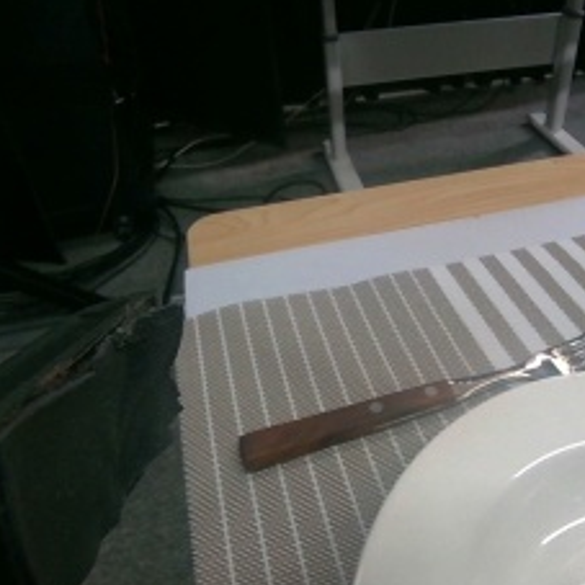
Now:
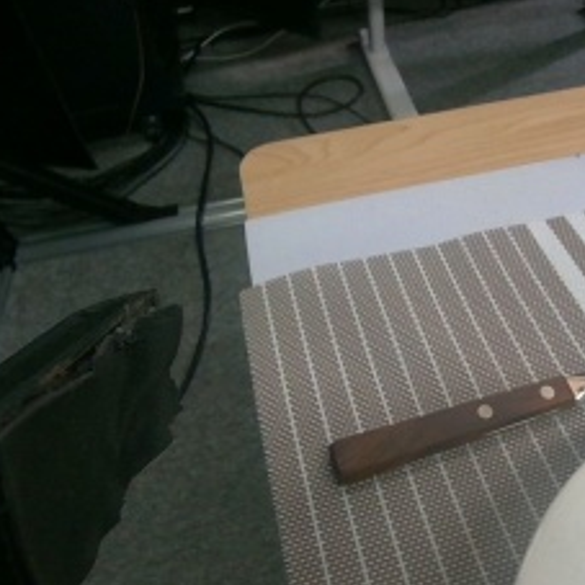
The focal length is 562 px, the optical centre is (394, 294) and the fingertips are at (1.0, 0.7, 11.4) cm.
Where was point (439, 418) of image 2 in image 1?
[336, 414]
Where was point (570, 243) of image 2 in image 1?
[464, 282]
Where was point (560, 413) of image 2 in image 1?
[444, 411]
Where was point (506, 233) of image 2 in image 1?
[410, 275]
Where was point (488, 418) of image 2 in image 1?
[378, 413]
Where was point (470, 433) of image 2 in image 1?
[362, 426]
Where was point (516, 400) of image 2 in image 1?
[404, 398]
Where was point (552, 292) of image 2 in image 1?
[446, 319]
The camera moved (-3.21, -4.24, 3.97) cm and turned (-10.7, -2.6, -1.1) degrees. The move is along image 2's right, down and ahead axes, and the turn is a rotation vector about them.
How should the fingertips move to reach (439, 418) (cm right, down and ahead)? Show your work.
Match in image 1: (336, 414)
Lens distortion: small
With the camera's turn undone = (336, 414) rotated by (10.7, 2.6, 1.1) degrees = (361, 306)
Parallax in y = 306 - 418 = -112 px
Pixels from centre = 306 - 294 = 12 px
Depth = (focal length · move down - pixels from centre · move ahead) / parallax = (562 · (-4.24) - 12 · 3.97) / (-112) = (-2382.88 - 47.64) / (-112) = -2430.52 / (-112) = 21.7 cm
Right of the camera = (x - centre x) · depth / focal length = (439 - 394) · 21.7 / 562 = 1.7 cm
Down from the camera = (y - centre y) · depth / focal length = (418 - 294) · 21.7 / 562 = 4.8 cm
From the fingertips = (right, down, depth) - fingertips = (1.7, 4.8, 21.7) - (1.0, 0.7, 11.4) = (0.7, 4.1, 10.3) cm
Would closing now pinch that exact spot? no
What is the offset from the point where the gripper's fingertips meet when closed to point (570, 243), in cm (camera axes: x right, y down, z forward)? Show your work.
Match in image 1: (464, 282)
Lens distortion: small
With the camera's turn undone = (464, 282) rotated by (10.7, 2.6, 1.1) degrees = (493, 177)
Parallax in x = 493 - 570 = -77 px
Pixels from centre = 493 - 394 = 99 px
Depth = (focal length · move right - pixels from centre · move ahead) / parallax = (562 · (-3.21) - 99 · 3.97) / (-77) = (-1804.02 - 393.03) / (-77) = -2197.05 / (-77) = 28.5 cm
Right of the camera = (x - centre x) · depth / focal length = (570 - 394) · 28.5 / 562 = 8.9 cm
Down from the camera = (y - centre y) · depth / focal length = (243 - 294) · 28.5 / 562 = -2.6 cm
From the fingertips = (right, down, depth) - fingertips = (8.9, -2.6, 28.5) - (1.0, 0.7, 11.4) = (7.9, -3.3, 17.1) cm
Would closing now pinch that exact spot? no
